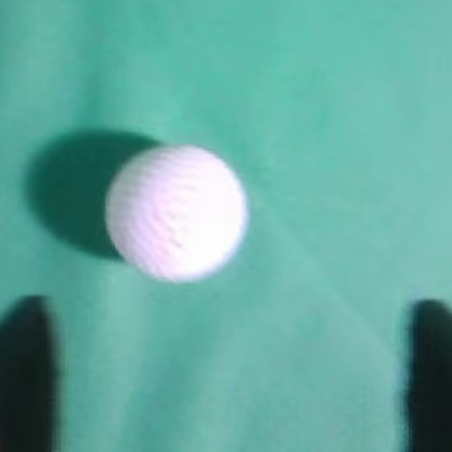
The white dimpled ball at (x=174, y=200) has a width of 0.038 m.
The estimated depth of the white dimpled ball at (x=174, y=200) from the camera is 0.211 m.
